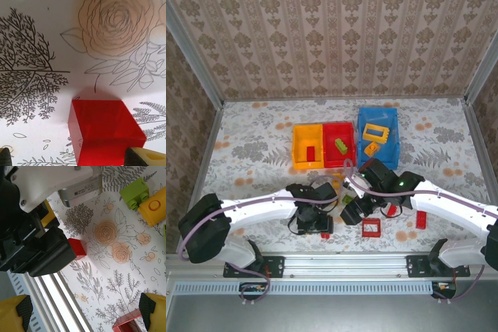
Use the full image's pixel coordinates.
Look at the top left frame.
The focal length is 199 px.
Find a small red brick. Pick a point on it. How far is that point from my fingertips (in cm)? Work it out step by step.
Where the fingertips would meet: pixel (69, 157), depth ≈ 9.4 cm
Small red brick: pixel (104, 132), depth ≈ 9.6 cm
Ahead = object depth - fingertip depth = 9.6 - 9.4 = 0.2 cm
Right of the fingertips ≈ 1.7 cm
Down from the fingertips ≈ -1.1 cm
Straight-line distance = √(ahead² + right² + down²) = √(0.2² + 1.7² + (-1.1)²) = 2.0 cm
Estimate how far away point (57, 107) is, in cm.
11.5
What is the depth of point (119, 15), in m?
0.093
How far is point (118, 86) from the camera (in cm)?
11.4
